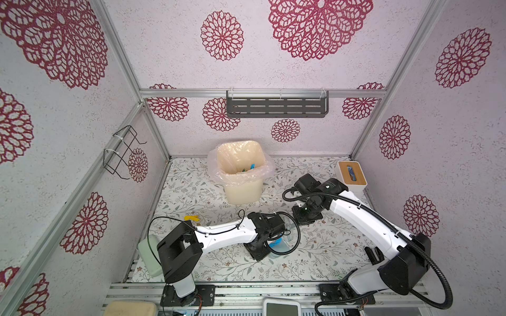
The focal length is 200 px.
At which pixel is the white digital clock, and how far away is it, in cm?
(272, 306), 69.8 cm
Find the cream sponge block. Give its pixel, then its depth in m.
(146, 308), 0.697 m
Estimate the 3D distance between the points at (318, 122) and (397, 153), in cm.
41.0
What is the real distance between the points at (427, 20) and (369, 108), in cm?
38.7
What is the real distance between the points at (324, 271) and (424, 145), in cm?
64.7
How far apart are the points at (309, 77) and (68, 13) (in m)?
0.88
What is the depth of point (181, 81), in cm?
91.0
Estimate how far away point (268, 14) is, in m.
0.72
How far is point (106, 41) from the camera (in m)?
0.75
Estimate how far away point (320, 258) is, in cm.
85.1
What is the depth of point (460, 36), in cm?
63.9
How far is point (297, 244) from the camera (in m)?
0.67
